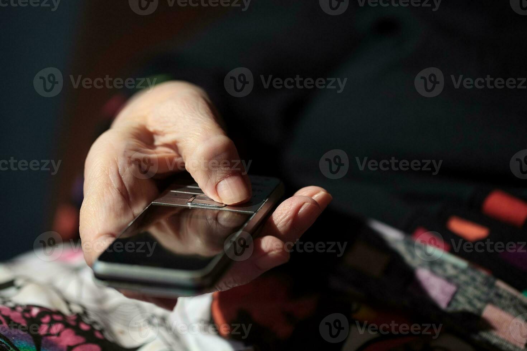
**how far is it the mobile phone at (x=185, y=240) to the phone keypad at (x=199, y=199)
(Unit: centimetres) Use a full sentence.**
The 3D distance between the mobile phone at (x=185, y=240) and the phone keypad at (x=199, y=199) comes to 3.6 centimetres.

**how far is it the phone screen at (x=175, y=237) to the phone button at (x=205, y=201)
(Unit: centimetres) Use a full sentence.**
The 3D distance between the phone screen at (x=175, y=237) and the phone button at (x=205, y=201) comes to 3.2 centimetres.

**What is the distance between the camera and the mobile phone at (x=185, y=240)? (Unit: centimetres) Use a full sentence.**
The distance from the camera to the mobile phone at (x=185, y=240) is 21.8 centimetres.

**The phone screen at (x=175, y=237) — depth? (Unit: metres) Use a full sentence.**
Seen from the camera, the phone screen at (x=175, y=237) lies at a depth of 0.220 metres.

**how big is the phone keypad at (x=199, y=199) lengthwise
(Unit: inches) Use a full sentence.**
The span of the phone keypad at (x=199, y=199) along its longest direction is 2.0 inches.

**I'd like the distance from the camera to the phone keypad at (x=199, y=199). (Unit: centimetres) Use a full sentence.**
From the lens, the phone keypad at (x=199, y=199) is about 25.2 centimetres away.

